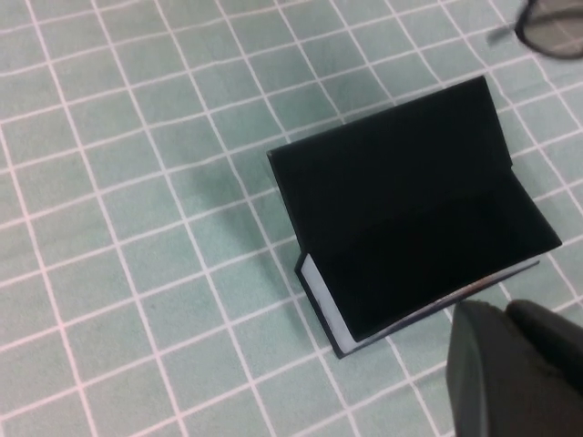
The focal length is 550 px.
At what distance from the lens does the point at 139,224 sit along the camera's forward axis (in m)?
0.388

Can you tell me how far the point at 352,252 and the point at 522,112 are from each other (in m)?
0.226

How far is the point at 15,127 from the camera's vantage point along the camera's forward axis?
0.409 metres

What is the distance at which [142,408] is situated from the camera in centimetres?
34.0

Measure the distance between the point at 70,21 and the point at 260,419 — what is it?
1.138ft

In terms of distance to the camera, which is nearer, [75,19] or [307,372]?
[307,372]

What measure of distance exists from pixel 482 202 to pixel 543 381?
0.962 feet

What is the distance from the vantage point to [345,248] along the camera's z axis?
1.112 feet

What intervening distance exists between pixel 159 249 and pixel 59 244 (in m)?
0.067

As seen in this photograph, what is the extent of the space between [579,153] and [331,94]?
207 millimetres

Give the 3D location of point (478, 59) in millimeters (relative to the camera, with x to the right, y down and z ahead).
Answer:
(165, -144, 479)

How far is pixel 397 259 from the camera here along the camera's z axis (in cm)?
33.9

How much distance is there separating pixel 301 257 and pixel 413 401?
0.118 m

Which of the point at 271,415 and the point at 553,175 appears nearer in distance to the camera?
the point at 271,415

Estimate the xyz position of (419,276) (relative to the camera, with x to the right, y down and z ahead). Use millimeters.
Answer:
(80, 31, 337)

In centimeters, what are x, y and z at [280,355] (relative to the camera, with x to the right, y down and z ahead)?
(-0.5, 8.5, 36.1)

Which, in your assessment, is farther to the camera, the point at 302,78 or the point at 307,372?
the point at 302,78

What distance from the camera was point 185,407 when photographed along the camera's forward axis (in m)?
0.342

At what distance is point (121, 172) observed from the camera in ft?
1.321

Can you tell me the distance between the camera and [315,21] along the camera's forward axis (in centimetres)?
47.9

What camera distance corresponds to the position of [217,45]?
1.501ft
